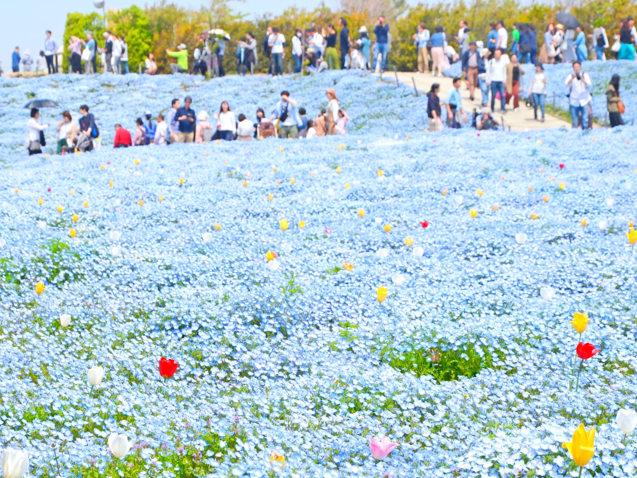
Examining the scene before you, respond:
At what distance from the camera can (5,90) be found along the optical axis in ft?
120

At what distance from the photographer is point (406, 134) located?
22.1m

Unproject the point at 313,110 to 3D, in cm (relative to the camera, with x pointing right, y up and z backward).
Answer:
(-21, 524, -2911)

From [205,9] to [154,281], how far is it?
4326 centimetres

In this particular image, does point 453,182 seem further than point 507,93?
No

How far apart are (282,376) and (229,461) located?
142 centimetres

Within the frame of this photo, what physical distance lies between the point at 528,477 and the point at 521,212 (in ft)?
23.9

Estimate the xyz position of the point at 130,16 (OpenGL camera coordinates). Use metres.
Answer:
(-11.39, 13.46, -42.95)

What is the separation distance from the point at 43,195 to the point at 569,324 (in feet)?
32.8

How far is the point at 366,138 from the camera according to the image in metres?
20.2

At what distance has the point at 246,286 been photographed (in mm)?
7643

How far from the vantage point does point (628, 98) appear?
2617 centimetres

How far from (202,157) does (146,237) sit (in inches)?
310

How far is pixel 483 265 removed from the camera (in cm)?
848

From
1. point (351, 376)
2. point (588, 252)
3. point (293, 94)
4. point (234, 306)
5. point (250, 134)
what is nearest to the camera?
point (351, 376)

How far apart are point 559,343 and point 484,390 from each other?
1.14m

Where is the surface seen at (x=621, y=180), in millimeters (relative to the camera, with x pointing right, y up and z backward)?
(5485, 1055, -12885)

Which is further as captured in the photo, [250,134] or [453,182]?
[250,134]

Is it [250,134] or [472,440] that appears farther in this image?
[250,134]

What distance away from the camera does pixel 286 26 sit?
1677 inches

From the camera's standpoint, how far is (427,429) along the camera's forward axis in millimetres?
4866

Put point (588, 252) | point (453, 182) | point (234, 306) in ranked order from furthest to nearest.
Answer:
point (453, 182), point (588, 252), point (234, 306)

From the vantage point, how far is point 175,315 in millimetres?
6904
